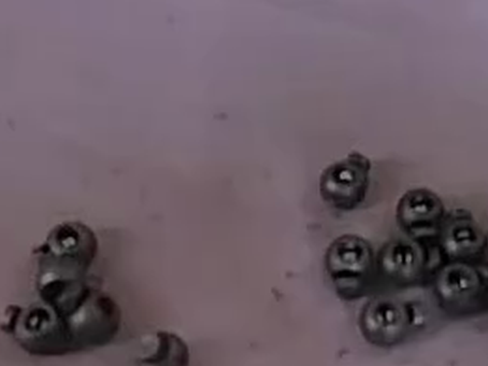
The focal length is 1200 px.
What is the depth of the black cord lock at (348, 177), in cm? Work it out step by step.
Edges: (350, 152), (349, 210)
Actual span ≈ 1.9 cm
Span in the image = sqrt((350 - 349)^2 + (210 - 152)^2) = 58 px
Depth = focal length * actual span / span in the image = 1200 * 1.9 / 58 = 39.3 cm
